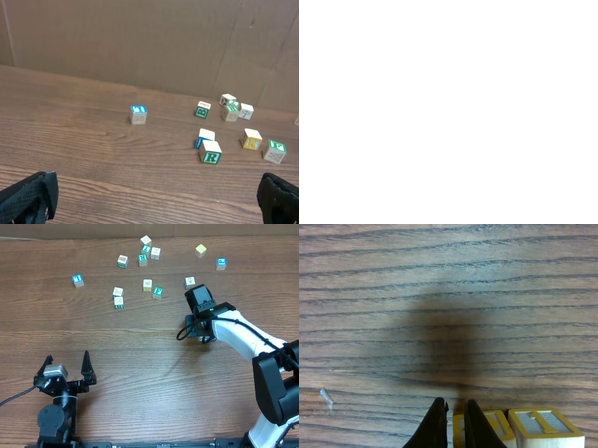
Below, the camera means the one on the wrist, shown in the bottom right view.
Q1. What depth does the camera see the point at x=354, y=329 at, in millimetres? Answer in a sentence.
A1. The point at x=354, y=329 has a depth from the camera of 116 mm.

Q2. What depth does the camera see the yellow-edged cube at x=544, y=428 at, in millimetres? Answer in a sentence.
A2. The yellow-edged cube at x=544, y=428 has a depth from the camera of 97 mm.

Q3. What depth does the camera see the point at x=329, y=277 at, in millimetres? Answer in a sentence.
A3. The point at x=329, y=277 has a depth from the camera of 114 mm.

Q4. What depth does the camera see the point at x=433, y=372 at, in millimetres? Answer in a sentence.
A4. The point at x=433, y=372 has a depth from the camera of 118 mm.

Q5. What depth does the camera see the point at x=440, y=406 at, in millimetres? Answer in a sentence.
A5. The point at x=440, y=406 has a depth from the camera of 83 mm.

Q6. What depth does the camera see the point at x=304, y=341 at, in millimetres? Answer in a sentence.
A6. The point at x=304, y=341 has a depth from the camera of 117 mm.

